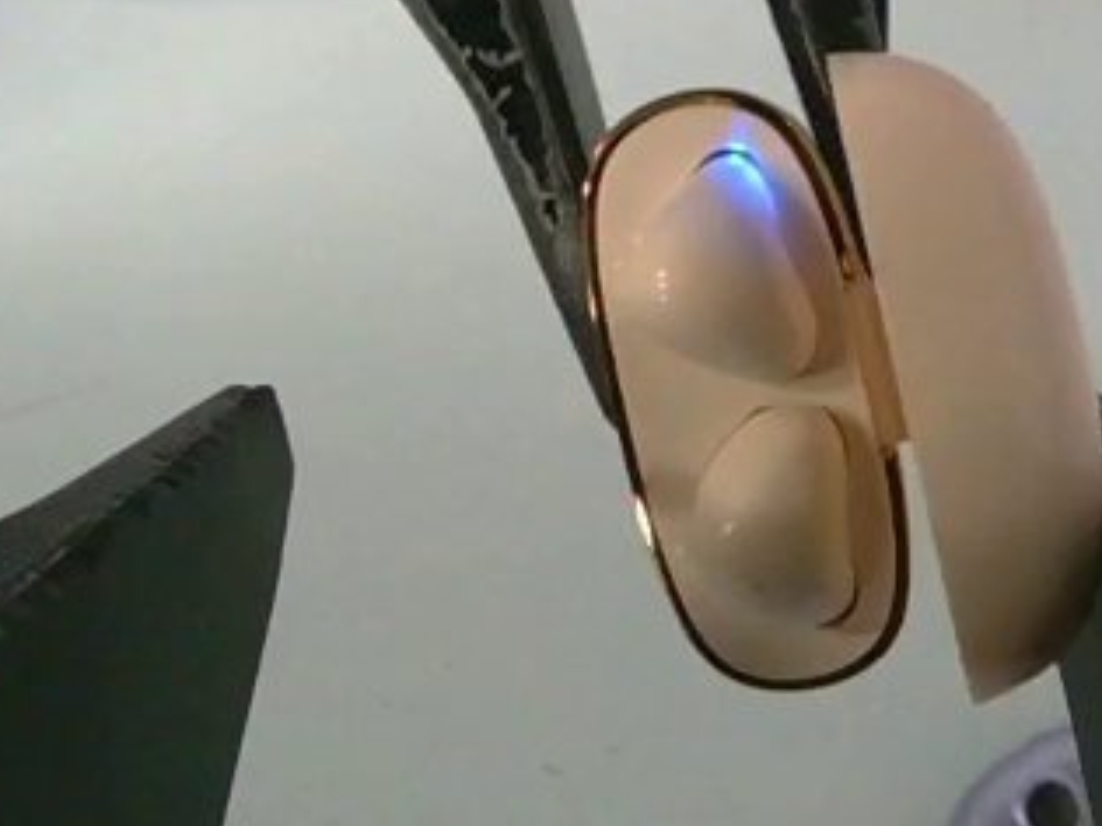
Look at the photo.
The cream charging case is at a depth of 0.123 meters.
The real width of the earbud seen at x=715, y=292 is roughly 0.018 meters.
A string stretched from the cream charging case seen at x=806, y=344 to the earbud seen at x=715, y=292 would measure 0.009 meters.
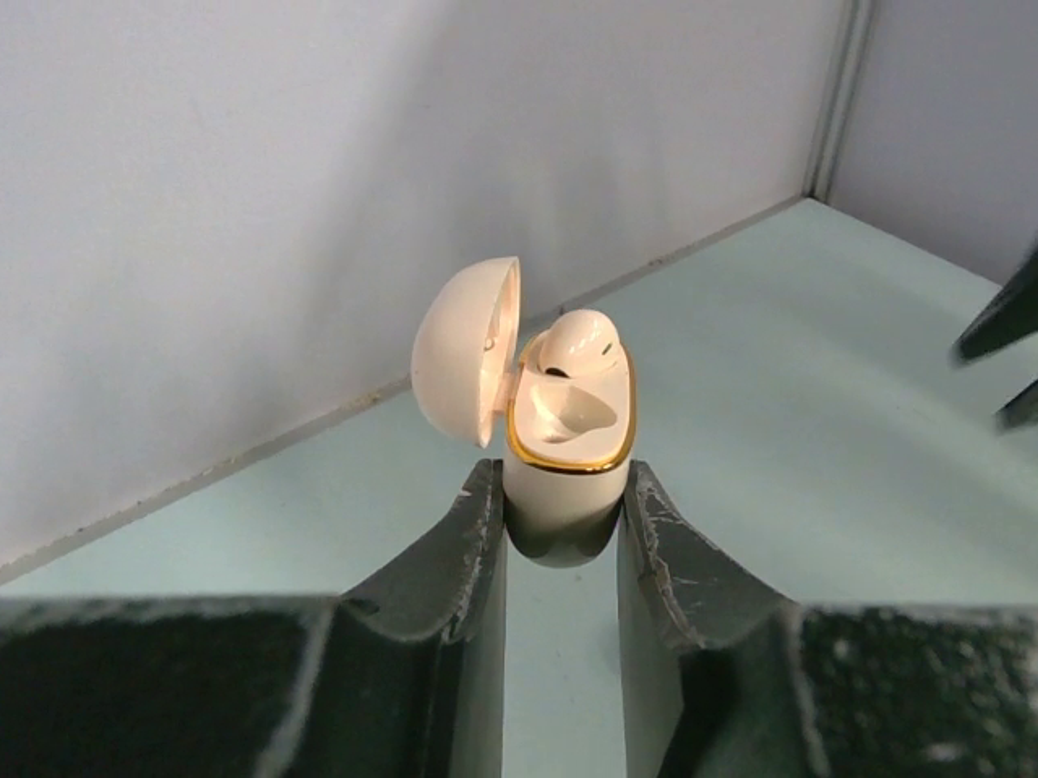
The cream charging case is at a depth of 0.123 meters.
A string stretched from the earbud seen at x=583, y=352 to the cream charging case seen at x=568, y=414 would measure 0.014 meters.
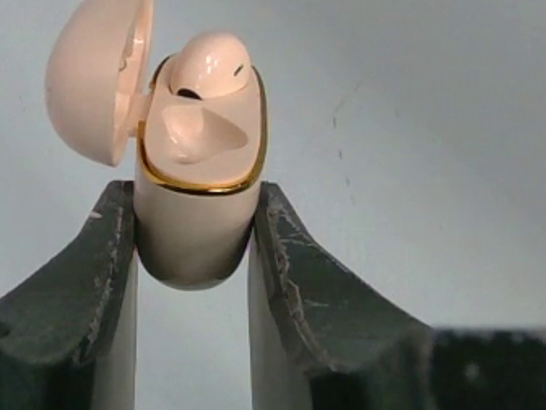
The cream charging case is at a depth of 0.120 meters.
A string stretched from the cream charging case seen at x=199, y=139 to the earbud seen at x=213, y=69 would measure 0.013 meters.
